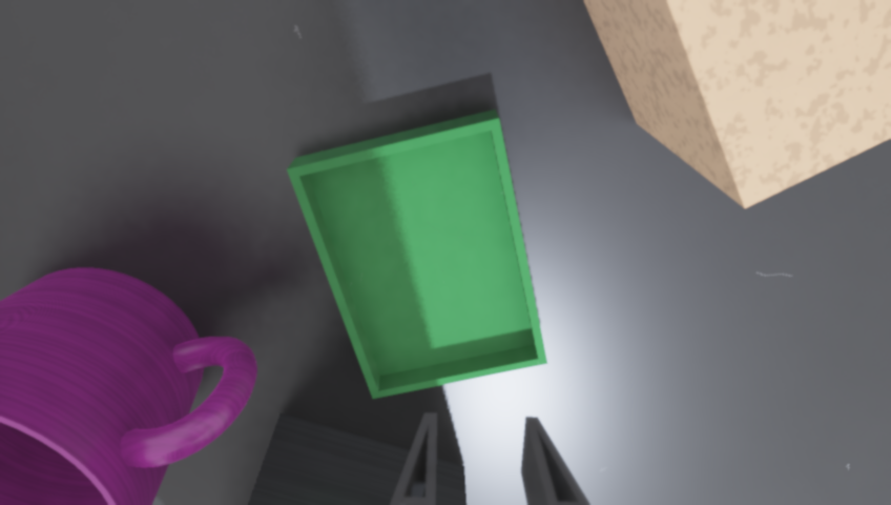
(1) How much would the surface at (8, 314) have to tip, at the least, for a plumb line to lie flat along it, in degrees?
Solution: 5
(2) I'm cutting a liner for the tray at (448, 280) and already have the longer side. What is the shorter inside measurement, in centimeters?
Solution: 6.0
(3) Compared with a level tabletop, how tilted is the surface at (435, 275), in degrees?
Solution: 0
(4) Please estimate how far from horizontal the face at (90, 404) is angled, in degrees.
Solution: 87
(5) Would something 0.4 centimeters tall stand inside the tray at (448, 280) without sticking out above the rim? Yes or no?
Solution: Yes.
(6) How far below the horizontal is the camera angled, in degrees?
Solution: 64
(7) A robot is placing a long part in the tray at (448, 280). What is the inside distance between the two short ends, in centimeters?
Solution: 8.6
